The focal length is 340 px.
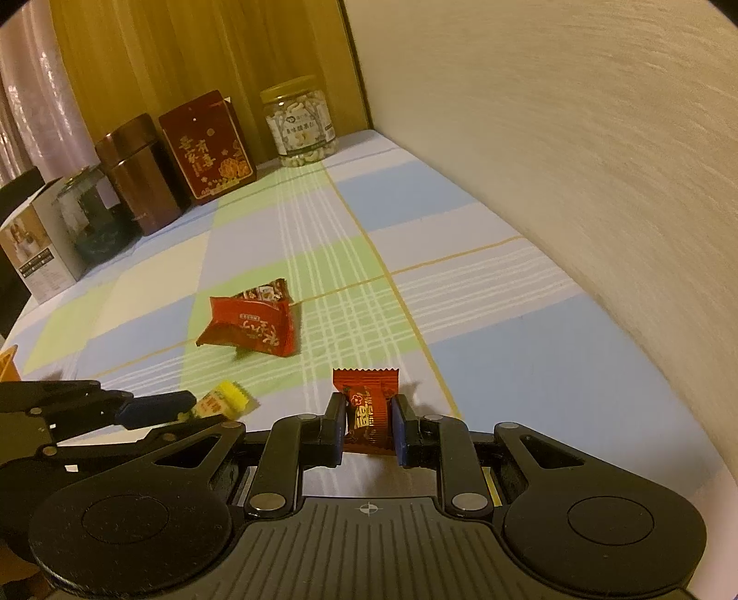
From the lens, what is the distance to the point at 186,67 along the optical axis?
0.41 metres

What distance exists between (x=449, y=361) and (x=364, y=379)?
6.6 cm

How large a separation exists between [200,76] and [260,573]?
65.8cm

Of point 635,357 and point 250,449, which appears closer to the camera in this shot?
point 250,449

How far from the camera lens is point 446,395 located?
7.11 inches

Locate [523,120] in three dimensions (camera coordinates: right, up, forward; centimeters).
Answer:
(11.5, 14.4, 20.2)

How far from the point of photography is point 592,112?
13.7 centimetres

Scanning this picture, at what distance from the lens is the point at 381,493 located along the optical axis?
149mm

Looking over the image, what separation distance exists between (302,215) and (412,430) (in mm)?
327

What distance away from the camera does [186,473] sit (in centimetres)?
6.1

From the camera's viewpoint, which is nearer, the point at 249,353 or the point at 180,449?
the point at 180,449

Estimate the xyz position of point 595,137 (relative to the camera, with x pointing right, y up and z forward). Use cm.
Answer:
(13.2, 10.4, 14.5)

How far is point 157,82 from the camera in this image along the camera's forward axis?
411 mm

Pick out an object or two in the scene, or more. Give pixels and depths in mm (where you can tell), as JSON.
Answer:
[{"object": "dark red printed box", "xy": [207, 147], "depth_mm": 448}, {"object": "brown metal canister", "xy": [136, 175], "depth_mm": 429}, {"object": "small red-brown candy", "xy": [369, 406], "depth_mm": 141}, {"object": "white carton", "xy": [39, 249]}]

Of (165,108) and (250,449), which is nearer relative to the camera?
(250,449)

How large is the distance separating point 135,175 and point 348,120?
0.39 metres

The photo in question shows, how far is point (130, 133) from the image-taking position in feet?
1.27

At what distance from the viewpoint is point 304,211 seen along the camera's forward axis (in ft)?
1.25
